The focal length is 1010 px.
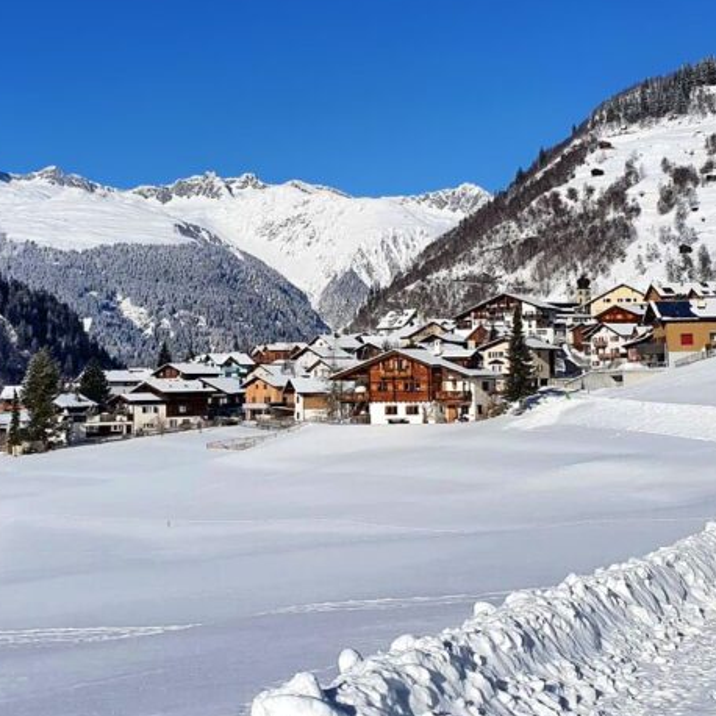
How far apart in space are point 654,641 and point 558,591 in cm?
135

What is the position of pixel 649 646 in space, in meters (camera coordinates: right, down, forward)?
(3.77, 3.73, 13.66)

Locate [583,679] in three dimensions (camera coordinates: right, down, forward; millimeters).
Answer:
(2537, 3615, 11875)

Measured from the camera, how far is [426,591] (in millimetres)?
22024

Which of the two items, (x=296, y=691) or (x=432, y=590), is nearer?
(x=296, y=691)

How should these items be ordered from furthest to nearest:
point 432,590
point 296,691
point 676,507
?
point 676,507
point 432,590
point 296,691

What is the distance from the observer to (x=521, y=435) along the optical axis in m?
69.7

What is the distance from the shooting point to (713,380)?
76.3m

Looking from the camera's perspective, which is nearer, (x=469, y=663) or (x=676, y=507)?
(x=469, y=663)

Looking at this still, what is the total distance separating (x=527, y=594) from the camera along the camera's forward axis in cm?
1443

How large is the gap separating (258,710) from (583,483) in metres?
41.2

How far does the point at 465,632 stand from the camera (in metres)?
11.8

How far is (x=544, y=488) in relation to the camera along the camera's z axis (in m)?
48.1

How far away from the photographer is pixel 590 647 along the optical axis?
506 inches

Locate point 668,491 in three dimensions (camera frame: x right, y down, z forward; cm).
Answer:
(1246, 534, 4193)

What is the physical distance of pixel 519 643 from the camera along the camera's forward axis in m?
11.8

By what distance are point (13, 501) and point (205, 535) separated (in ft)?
85.3

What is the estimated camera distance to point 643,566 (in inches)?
653

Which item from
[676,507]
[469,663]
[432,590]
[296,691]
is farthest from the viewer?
[676,507]

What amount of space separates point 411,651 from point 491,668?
88cm

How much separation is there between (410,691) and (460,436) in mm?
63591

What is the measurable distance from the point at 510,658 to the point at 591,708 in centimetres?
95
